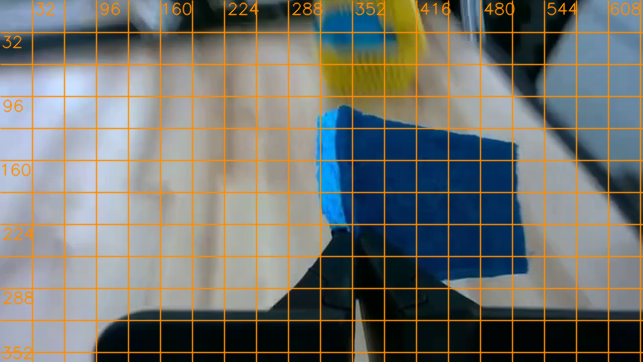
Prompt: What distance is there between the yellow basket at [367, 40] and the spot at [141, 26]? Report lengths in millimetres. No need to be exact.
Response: 326 mm

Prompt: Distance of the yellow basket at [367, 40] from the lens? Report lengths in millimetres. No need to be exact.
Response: 314 mm

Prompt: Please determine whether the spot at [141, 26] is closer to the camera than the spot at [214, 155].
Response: no

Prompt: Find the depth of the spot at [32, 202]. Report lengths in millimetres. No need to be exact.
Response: 282 mm

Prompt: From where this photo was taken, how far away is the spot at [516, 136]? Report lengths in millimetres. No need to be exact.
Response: 295 mm

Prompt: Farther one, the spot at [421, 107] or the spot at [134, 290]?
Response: the spot at [421, 107]

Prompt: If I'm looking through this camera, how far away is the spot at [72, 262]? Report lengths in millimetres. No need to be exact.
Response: 245 mm

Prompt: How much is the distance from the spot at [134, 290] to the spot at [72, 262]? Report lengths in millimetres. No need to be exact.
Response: 63 mm

